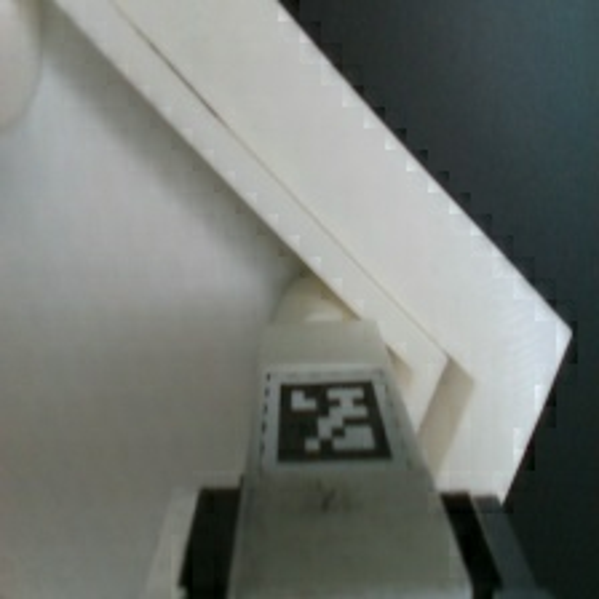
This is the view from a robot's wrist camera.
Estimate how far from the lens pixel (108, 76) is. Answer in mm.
~128 mm.
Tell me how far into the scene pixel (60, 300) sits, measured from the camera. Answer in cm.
~13.8 cm.
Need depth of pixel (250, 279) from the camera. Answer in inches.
~5.5 in.
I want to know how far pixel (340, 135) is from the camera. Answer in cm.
~11.5 cm.
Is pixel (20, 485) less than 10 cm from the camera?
No.
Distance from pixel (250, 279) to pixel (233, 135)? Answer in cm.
~3.3 cm.
